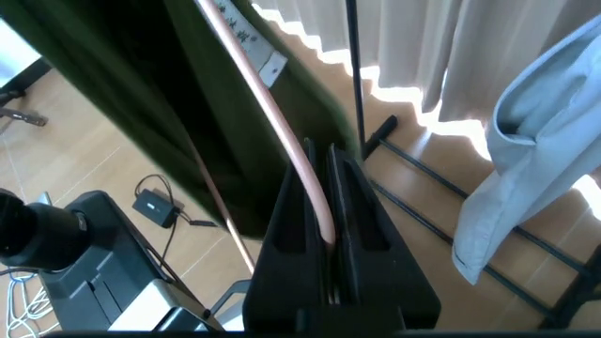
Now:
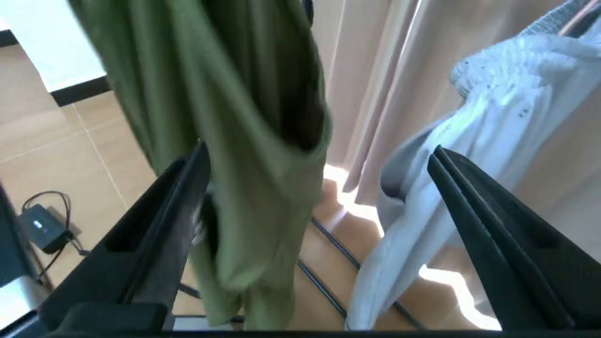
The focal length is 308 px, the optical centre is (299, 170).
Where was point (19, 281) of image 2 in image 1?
[153, 283]
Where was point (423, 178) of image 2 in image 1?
[572, 112]
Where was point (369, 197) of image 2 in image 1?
[456, 111]
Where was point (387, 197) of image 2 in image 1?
[505, 137]
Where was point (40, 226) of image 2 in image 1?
[153, 207]
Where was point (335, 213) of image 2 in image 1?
[419, 137]
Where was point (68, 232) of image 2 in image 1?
[174, 208]
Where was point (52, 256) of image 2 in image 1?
[170, 230]
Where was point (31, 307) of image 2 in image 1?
[170, 305]
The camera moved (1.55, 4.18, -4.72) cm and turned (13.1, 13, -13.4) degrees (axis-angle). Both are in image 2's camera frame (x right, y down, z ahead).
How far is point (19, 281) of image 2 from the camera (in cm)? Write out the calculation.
In image 1: (153, 283)
Lens distortion: small
Corrected for the turn = (153, 283) rotated by (-13.1, -13, 13.4) degrees = (-11, 341)
Parallax in y = 341 - 281 = 60 px
Pixels from centre = 341 - 170 = 171 px
Depth = (focal length * move down - pixels from centre * move ahead) / parallax = (308 * 4.18 - 171 * (-4.72)) / 60 = (1287.44 - (-807.12)) / 60 = 2094.56 / 60 = 34.9 cm
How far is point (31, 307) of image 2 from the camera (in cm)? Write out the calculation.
In image 1: (170, 305)
Lens distortion: small
Corrected for the turn = (170, 305) rotated by (-13.1, -13, 13.4) degrees = (1, 375)
Parallax in y = 375 - 307 = 68 px
Pixels from centre = 375 - 170 = 205 px
Depth = (focal length * move down - pixels from centre * move ahead) / parallax = (308 * 4.18 - 205 * (-4.72)) / 68 = (1287.44 - (-967.6)) / 68 = 2255.04 / 68 = 33.2 cm
